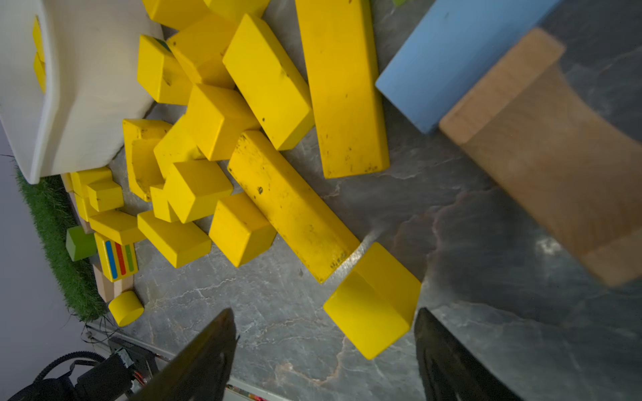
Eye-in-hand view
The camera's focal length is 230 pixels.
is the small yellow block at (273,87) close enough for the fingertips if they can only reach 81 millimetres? No.
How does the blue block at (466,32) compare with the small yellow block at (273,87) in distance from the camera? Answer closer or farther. Closer.
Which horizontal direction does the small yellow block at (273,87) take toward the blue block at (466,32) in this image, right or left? Right.
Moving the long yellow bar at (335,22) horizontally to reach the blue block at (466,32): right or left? Right.
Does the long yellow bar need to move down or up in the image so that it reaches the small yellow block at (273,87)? Down.
